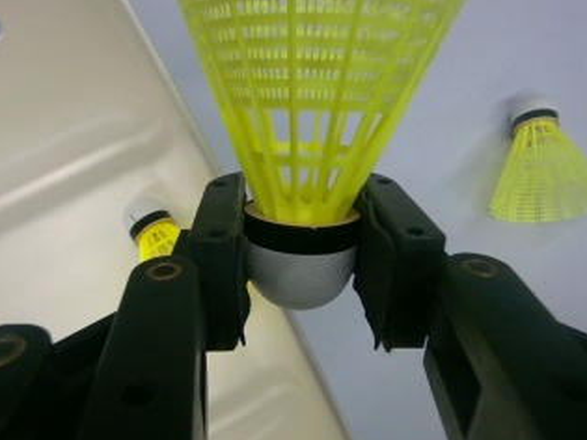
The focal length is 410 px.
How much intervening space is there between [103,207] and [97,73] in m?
0.087

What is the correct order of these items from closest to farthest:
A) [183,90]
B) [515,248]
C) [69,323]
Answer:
[69,323]
[183,90]
[515,248]

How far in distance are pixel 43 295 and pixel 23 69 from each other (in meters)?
0.142

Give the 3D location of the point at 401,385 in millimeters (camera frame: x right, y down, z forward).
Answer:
(71, 110, 272)

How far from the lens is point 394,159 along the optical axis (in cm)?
28.1

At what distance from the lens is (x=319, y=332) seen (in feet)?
0.873

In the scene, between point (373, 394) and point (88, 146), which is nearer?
point (88, 146)

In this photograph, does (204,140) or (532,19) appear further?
(532,19)

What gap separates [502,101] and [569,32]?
7.7 cm

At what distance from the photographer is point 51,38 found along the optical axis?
0.250 metres

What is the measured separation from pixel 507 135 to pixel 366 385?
0.657ft

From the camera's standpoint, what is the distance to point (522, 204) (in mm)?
280

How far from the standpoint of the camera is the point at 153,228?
225 millimetres

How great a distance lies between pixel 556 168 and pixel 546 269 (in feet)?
0.251

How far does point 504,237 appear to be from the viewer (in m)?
0.289

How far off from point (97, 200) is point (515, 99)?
0.968ft

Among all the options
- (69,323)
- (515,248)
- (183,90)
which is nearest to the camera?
(69,323)

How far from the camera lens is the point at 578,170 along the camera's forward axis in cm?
24.5

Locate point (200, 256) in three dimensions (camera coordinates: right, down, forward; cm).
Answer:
(-1.8, 0.7, 7.8)

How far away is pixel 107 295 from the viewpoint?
9.56 inches

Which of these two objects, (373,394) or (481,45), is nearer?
(373,394)

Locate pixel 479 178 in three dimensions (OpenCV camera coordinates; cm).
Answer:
(13.0, -2.9, 29.0)

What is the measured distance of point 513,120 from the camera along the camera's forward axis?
28.1 cm
